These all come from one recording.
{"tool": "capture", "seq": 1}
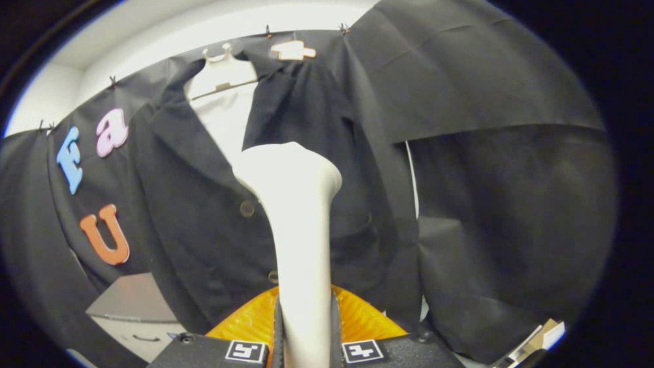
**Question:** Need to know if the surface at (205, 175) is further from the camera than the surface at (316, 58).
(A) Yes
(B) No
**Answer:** B

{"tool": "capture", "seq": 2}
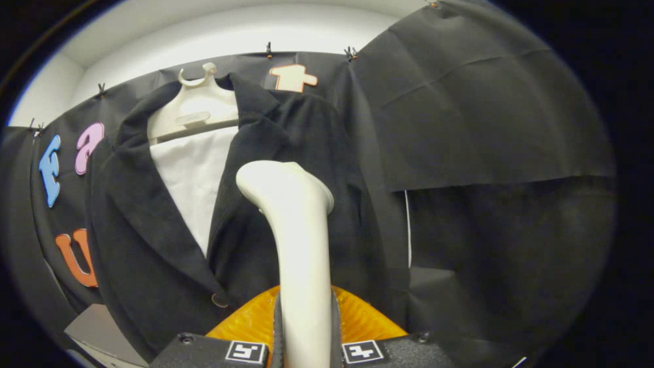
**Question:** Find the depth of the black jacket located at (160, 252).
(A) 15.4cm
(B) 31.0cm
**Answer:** A

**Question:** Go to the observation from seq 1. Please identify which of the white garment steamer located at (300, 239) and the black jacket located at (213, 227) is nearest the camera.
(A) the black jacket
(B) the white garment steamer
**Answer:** B

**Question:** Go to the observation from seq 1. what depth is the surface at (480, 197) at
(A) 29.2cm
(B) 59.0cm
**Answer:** B

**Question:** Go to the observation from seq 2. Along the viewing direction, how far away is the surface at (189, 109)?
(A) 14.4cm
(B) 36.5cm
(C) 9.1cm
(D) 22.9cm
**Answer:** D

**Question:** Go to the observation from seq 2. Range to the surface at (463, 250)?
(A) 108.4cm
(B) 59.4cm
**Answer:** B

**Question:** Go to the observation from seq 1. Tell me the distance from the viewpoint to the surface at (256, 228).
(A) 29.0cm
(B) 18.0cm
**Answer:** A

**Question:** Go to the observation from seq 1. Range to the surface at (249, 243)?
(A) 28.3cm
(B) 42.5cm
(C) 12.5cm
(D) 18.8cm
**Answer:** A

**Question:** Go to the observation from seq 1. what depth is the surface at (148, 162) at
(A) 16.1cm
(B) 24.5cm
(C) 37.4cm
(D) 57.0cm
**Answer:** B

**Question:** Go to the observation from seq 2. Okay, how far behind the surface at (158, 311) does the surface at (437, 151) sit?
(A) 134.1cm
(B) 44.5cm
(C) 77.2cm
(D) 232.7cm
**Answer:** B

